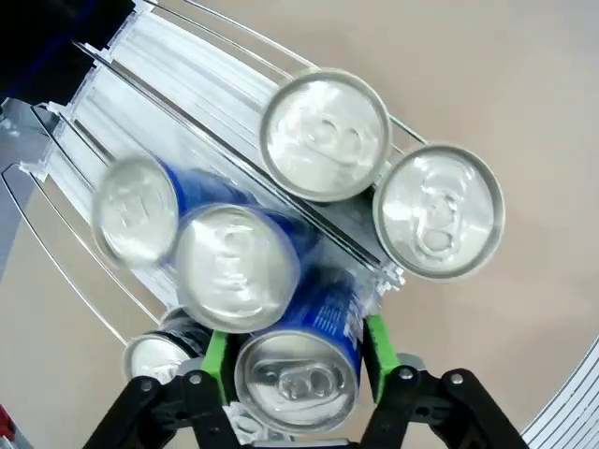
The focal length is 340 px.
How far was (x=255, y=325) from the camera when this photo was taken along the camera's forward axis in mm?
130

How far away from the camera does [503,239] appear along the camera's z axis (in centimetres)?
24.6

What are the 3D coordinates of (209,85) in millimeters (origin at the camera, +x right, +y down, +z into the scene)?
(-82, -126, 275)

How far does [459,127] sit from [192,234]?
22.6 centimetres

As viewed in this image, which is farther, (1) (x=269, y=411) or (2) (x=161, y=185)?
(2) (x=161, y=185)

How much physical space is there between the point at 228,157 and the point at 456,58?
0.710 ft

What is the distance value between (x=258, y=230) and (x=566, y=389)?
347 mm

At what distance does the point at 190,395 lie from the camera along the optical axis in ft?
0.297

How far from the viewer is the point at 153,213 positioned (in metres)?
0.140

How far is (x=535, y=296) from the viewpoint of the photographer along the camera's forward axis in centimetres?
24.1

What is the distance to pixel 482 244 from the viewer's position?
12.0cm

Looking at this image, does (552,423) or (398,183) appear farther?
(552,423)

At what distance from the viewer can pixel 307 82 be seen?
4.97 inches

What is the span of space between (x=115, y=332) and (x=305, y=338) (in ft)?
0.918

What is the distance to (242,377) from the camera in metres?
0.114

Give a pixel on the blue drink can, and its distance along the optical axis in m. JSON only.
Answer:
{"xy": [298, 383], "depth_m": 0.112}

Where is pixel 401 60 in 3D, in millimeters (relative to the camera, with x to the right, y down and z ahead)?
(85, -142, 253)

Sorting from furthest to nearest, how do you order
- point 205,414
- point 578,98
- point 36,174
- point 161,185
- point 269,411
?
point 36,174
point 578,98
point 161,185
point 269,411
point 205,414
